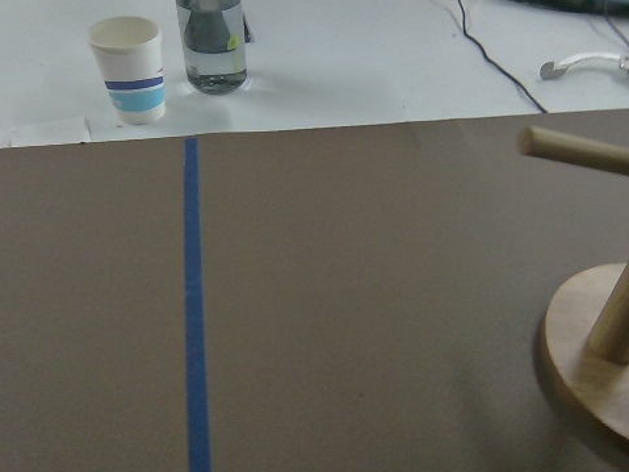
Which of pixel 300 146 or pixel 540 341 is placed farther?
pixel 300 146

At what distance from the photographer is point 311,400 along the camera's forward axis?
0.316 metres

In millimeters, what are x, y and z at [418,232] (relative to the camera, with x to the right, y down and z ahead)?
(73, -3, 427)

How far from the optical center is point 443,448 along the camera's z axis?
302mm

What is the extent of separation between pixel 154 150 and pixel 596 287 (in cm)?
32.7

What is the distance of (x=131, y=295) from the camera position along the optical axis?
14.02 inches

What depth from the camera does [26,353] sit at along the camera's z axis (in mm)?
320

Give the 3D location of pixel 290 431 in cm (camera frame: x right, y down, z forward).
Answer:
(-1.2, 9.7, 30.1)

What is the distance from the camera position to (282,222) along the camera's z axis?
1.372ft

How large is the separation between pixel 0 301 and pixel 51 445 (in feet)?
0.328

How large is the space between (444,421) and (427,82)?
47.0cm

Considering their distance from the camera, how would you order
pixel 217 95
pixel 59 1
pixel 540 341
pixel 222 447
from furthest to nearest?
pixel 59 1
pixel 217 95
pixel 540 341
pixel 222 447

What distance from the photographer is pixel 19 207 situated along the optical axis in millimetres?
403

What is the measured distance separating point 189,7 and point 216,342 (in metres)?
0.374

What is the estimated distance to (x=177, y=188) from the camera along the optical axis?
1.421 feet

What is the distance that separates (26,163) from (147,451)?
9.74 inches

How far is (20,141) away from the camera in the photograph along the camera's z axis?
576 mm

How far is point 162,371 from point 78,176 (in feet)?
0.588

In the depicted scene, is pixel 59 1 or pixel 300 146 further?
pixel 59 1

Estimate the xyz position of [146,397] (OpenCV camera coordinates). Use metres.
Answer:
(-0.084, 0.081, 0.307)

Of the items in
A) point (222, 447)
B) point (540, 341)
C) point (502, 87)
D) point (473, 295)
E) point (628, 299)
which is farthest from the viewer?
point (502, 87)

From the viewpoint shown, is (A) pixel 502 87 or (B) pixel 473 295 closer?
(B) pixel 473 295

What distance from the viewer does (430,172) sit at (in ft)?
1.583
